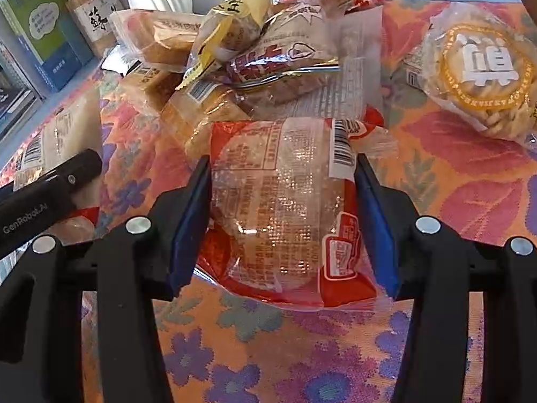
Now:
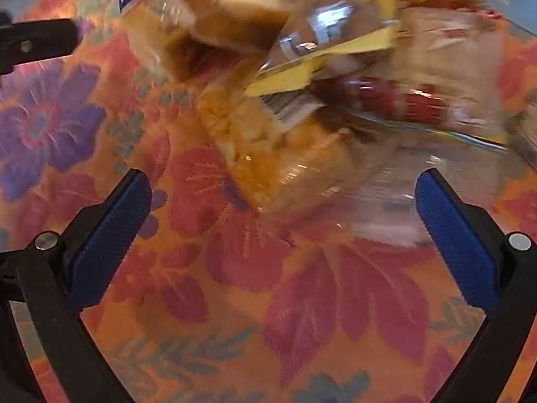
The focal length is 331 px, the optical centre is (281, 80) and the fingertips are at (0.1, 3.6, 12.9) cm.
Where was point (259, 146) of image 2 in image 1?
[188, 119]
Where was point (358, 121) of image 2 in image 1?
[246, 88]
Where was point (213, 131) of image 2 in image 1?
[168, 123]
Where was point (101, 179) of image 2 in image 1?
[111, 184]
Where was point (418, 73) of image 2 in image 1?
[268, 43]
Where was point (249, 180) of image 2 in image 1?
[182, 138]
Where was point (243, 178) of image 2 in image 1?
[180, 138]
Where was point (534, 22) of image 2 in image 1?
out of view
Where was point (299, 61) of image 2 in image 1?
[198, 61]
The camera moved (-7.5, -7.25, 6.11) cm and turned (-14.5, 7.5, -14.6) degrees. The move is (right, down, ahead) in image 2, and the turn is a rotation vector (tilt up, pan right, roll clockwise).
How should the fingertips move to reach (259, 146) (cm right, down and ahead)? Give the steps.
Same point in image 1: (188, 119)
Lens distortion: small
Corrected for the turn = (188, 119) rotated by (14.5, -7.5, 14.6) degrees = (142, 3)
Shift in y = 3 - 146 = -143 px
Pixels from centre = 3 - 80 = -77 px
Depth = (focal length * move down - pixels from centre * move ahead) / shift = (331 * (-7.25) - (-77) * 6.11) / (-143) = (-2399.75 - (-470.47)) / (-143) = -1929.28 / (-143) = 13.5 cm
Right of the camera = (x - centre x) * depth / focal length = (259 - 281) * 13.5 / 331 = -0.9 cm
Down from the camera = (y - centre y) * depth / focal length = (146 - 80) * 13.5 / 331 = 2.7 cm
From the fingertips = (right, down, depth) - fingertips = (-0.9, 2.7, 13.5) - (0.1, 3.6, 12.9) = (-1.0, -0.9, 0.6) cm
Between the fingers? maybe
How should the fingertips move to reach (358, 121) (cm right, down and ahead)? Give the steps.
Same point in image 1: (246, 88)
Lens distortion: small
Corrected for the turn = (246, 88) rotated by (14.5, -7.5, 14.6) degrees = (210, -13)
Shift in x = 210 - 358 = -148 px
Pixels from centre = 210 - 281 = -71 px
Depth = (focal length * move right - pixels from centre * move ahead) / shift = (331 * (-7.5) - (-71) * 6.11) / (-148) = (-2482.5 - (-433.81)) / (-148) = -2048.69 / (-148) = 13.8 cm
Right of the camera = (x - centre x) * depth / focal length = (358 - 281) * 13.8 / 331 = 3.2 cm
Down from the camera = (y - centre y) * depth / focal length = (121 - 80) * 13.8 / 331 = 1.7 cm
From the fingertips = (right, down, depth) - fingertips = (3.2, 1.7, 13.8) - (0.1, 3.6, 12.9) = (3.1, -1.9, 0.9) cm
Between the fingers? maybe
